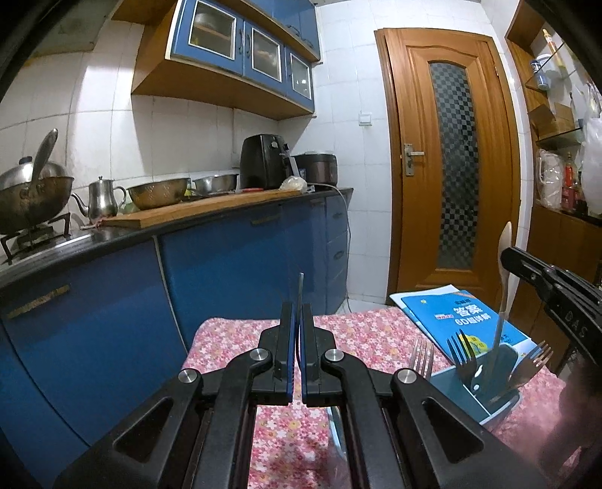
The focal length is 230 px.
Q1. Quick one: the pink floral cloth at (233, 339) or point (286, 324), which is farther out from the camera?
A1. The pink floral cloth at (233, 339).

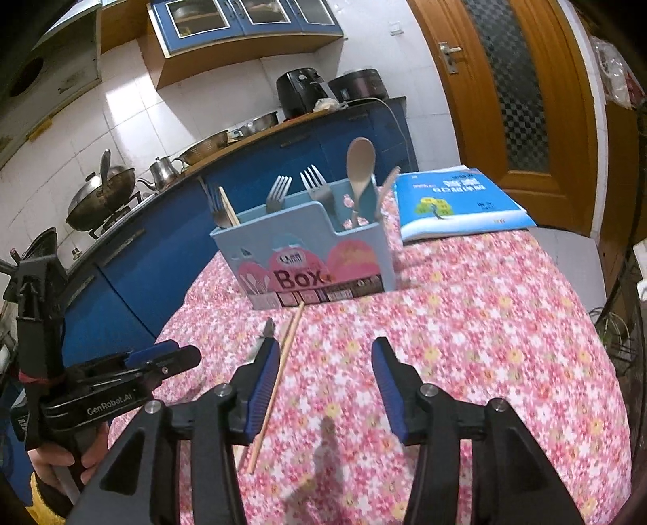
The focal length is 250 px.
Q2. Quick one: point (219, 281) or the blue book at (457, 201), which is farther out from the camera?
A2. Point (219, 281).

